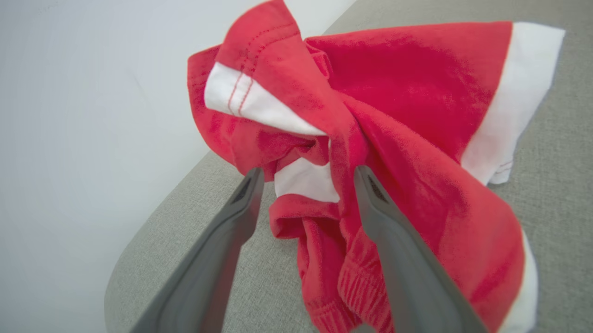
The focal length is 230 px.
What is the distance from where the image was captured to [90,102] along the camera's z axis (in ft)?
0.97

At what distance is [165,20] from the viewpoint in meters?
0.33

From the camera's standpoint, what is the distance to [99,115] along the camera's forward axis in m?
0.31

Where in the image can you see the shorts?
[407,92]

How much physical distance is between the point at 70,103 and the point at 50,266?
23.9 cm

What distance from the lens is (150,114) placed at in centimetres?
35.8

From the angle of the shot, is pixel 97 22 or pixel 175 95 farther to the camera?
pixel 175 95

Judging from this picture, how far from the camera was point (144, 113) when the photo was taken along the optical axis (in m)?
0.35

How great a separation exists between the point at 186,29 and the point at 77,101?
0.621 ft

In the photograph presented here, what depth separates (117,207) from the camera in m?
0.36

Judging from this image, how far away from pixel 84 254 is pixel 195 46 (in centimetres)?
37.8

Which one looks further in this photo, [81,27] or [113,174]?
[113,174]

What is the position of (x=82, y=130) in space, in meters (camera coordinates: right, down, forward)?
(-0.290, -0.045, 0.297)

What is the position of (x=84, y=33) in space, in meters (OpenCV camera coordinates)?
(-0.266, -0.164, 0.268)

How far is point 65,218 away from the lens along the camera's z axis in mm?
309

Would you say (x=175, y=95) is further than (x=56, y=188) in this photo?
Yes

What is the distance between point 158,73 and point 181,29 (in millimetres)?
79

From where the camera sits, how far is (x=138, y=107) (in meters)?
0.34

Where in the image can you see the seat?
[556, 208]
